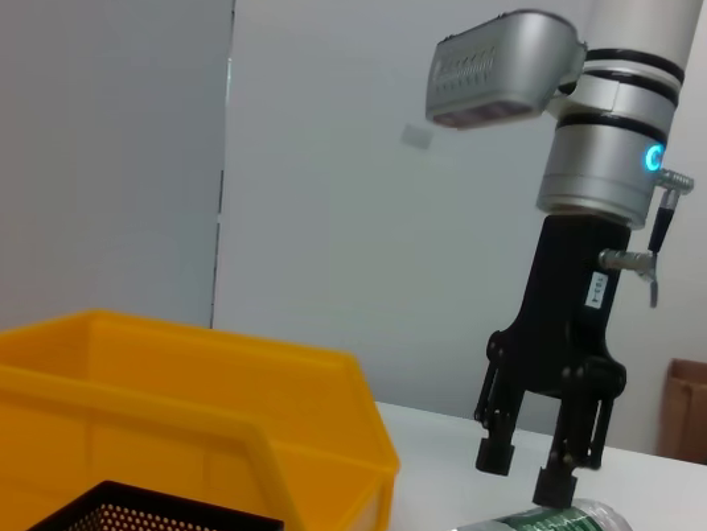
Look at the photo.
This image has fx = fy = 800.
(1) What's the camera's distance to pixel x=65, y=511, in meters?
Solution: 0.27 meters
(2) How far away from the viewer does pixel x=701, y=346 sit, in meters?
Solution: 2.41 meters
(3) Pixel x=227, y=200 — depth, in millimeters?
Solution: 853 millimeters
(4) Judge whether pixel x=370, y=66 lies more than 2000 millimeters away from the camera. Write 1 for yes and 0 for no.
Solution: 0
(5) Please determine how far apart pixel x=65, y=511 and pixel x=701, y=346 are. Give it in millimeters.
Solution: 2412 millimeters
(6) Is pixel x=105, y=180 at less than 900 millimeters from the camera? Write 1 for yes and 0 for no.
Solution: 1
